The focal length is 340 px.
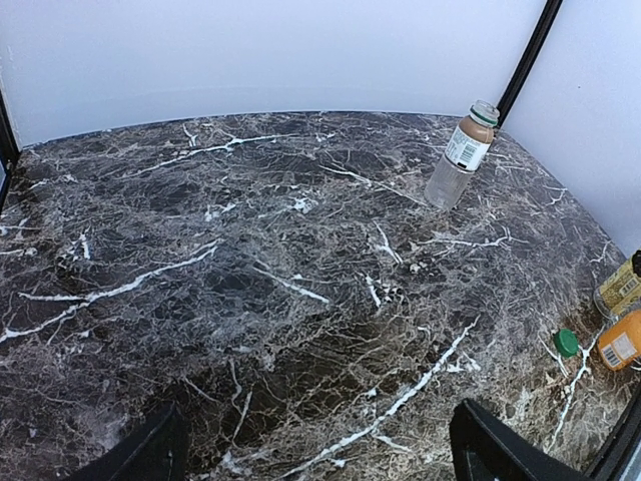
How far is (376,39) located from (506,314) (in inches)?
21.02

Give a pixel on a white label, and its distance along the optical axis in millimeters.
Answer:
(461,154), 420 millimeters

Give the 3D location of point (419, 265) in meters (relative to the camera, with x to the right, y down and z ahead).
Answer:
(0.130, 0.028, 0.404)

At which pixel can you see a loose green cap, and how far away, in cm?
(566, 342), 35.1 cm

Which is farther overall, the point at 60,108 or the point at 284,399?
the point at 60,108

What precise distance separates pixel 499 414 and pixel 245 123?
21.30 inches

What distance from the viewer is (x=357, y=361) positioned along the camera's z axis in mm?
304

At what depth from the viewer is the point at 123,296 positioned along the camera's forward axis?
29.6 cm

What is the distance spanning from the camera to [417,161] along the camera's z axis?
1.876ft

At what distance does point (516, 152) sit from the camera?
29.04 inches

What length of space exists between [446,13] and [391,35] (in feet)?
0.489

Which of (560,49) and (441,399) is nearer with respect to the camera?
(441,399)

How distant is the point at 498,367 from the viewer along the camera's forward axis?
324 millimetres

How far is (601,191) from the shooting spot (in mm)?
653

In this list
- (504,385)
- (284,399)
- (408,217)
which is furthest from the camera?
(408,217)

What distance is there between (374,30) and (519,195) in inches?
16.74

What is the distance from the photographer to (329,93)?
63.5cm

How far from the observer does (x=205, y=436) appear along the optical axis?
23.1 centimetres

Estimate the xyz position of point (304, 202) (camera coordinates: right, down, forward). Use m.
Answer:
(-0.009, -0.049, 0.435)
